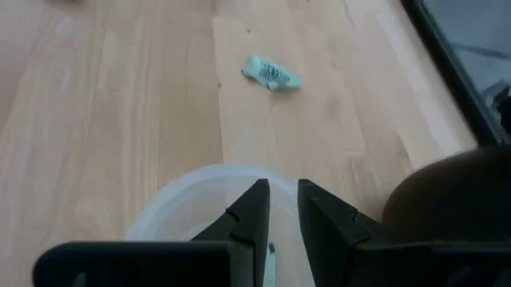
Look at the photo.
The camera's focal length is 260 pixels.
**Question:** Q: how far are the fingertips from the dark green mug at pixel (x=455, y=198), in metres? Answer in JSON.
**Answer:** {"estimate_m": 0.107}

